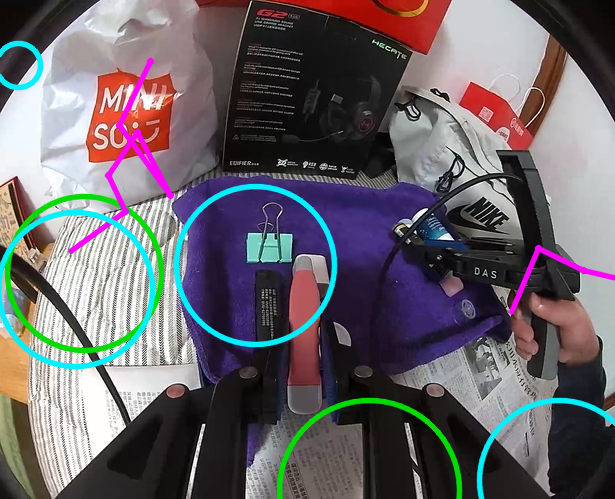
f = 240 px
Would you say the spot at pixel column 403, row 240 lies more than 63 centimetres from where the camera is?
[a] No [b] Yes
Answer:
a
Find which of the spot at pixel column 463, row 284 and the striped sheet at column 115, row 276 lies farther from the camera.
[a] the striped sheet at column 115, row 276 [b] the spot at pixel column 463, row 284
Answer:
b
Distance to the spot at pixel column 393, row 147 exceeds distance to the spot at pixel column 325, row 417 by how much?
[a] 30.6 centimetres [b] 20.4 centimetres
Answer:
b
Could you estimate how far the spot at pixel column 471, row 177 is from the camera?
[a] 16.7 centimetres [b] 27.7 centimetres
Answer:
b
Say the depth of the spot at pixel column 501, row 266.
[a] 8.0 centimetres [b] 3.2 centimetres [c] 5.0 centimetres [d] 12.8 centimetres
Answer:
d
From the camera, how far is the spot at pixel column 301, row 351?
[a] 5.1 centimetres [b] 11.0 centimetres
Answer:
b
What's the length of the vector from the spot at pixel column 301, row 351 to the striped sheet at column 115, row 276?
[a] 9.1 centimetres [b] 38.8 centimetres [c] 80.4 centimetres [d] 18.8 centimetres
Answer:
d
